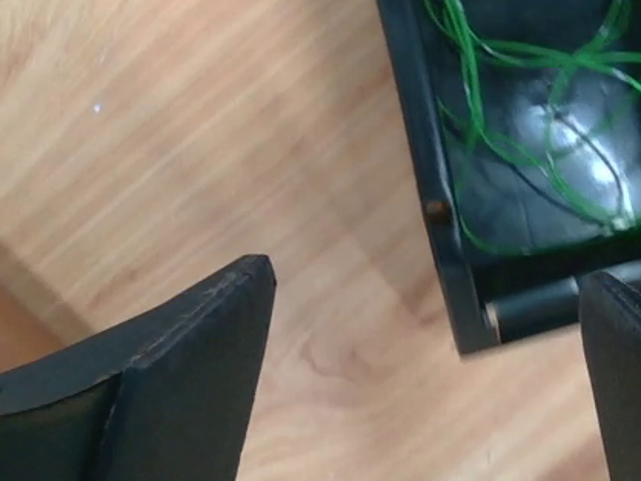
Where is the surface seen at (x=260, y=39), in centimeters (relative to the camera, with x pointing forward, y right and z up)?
(26.1, -2.3, 7.8)

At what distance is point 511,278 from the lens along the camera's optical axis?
0.764 feet

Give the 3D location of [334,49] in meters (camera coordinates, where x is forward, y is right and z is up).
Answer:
(0.258, 0.006, 0.074)

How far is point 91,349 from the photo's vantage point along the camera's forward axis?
0.10 meters

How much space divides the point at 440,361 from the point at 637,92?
13.3 cm

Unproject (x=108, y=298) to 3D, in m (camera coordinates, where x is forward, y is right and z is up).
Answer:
(0.279, -0.082, -0.022)

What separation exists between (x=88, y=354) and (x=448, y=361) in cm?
19.2

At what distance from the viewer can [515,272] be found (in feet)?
0.79

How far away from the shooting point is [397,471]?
0.898ft

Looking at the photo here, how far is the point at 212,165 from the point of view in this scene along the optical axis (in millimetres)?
268

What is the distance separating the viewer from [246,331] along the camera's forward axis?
137 mm

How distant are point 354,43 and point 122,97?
0.304 ft

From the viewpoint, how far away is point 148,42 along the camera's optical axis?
26.6 cm

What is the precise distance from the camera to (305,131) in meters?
0.26

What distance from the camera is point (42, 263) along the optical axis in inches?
11.06

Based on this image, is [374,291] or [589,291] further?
[374,291]

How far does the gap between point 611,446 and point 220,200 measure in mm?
186

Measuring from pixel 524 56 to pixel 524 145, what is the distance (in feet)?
0.11

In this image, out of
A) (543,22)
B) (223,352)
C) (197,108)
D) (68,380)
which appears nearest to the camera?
(68,380)

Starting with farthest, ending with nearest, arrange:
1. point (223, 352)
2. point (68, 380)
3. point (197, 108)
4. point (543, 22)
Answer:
point (197, 108), point (543, 22), point (223, 352), point (68, 380)

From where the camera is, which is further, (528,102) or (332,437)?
(332,437)

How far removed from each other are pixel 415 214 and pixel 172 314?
163 mm
